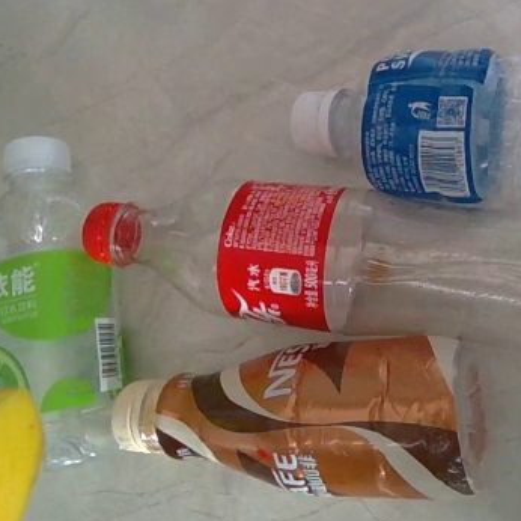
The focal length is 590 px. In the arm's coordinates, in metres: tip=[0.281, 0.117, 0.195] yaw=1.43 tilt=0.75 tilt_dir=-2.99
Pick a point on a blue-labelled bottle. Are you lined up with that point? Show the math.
Blue-labelled bottle: pixel (460, 127)
Spot straight below the gripper: (423, 377)
Offset right in the picture ≈ 0.019 m
Offset up in the picture ≈ 0.089 m
Picture right, in the arm's axes = (cos(yaw), sin(yaw)) = (cos(1.43), sin(1.43)) = (0.140, 0.990)
Picture up, in the arm's axes = (-sin(yaw), cos(yaw)) = (-0.990, 0.140)
Move = offset right × picture right + offset up × picture up = 0.019 × (0.140, 0.990) + 0.089 × (-0.990, 0.140) = (-0.085, 0.031) m
New position = tip + move = (0.281, 0.117) + (-0.085, 0.031) = (0.196, 0.148) m
Length of the move = √((-0.085)² + 0.031²) = 0.090 m
Lined up (within 0.02 m)? 0.090 ≥ 0.02, so no
